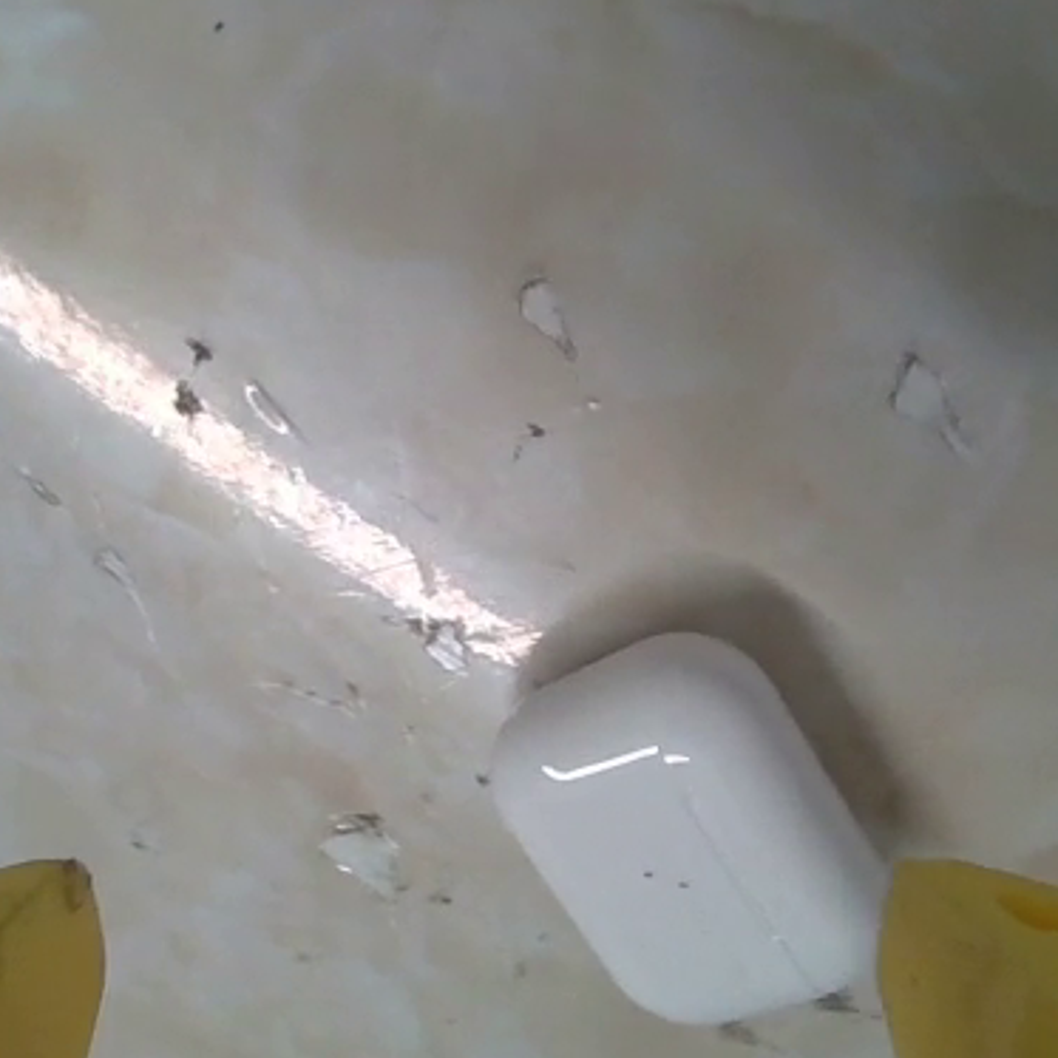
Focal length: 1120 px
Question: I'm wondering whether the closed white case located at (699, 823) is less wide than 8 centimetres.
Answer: Yes

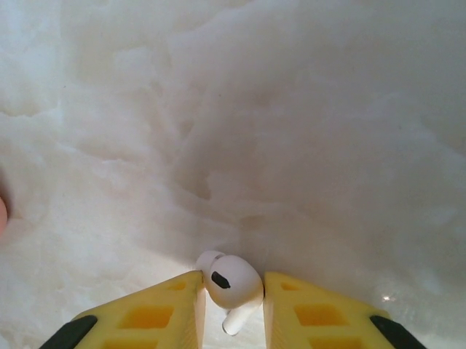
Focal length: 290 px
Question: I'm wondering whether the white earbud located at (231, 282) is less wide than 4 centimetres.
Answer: Yes

